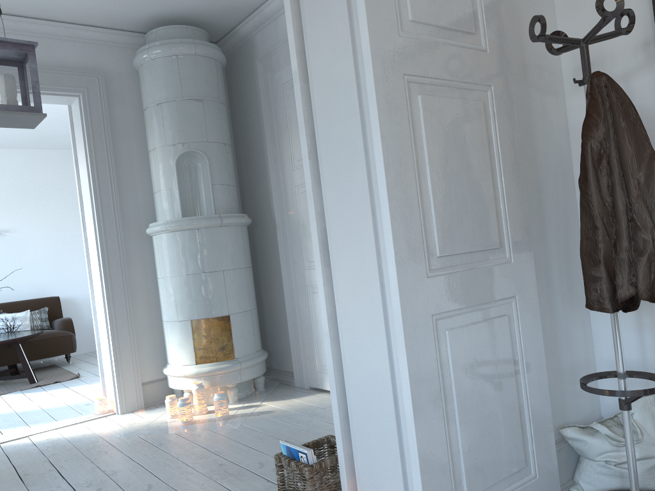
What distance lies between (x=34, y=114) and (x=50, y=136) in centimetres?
520

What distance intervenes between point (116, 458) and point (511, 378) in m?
2.27

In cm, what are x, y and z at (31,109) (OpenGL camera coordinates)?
(-125, 62, -239)

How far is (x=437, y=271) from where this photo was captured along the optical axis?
1709 mm

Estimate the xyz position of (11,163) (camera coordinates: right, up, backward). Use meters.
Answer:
(-4.11, 1.19, -7.36)

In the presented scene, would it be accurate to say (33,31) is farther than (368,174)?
Yes

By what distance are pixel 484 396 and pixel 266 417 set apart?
6.77 ft

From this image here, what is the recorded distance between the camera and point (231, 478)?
8.63 ft

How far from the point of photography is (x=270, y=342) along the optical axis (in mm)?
4676

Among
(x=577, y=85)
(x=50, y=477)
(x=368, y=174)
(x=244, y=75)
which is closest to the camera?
(x=368, y=174)

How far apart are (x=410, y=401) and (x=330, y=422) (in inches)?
71.3

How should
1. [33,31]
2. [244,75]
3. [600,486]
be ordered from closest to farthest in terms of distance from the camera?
[600,486]
[33,31]
[244,75]

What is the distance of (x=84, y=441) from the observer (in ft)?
11.5

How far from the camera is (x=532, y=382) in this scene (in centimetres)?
195

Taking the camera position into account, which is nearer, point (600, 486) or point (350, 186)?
point (350, 186)

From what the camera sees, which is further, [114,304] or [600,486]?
[114,304]

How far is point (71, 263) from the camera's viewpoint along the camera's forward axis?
25.3 ft

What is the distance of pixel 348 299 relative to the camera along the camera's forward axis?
5.94 ft

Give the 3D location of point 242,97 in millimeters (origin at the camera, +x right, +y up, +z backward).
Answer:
(-700, 1300, -4650)

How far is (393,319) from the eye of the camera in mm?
1671

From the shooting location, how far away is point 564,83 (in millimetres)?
2344

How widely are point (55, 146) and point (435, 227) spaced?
7.20m

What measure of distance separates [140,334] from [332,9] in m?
3.20
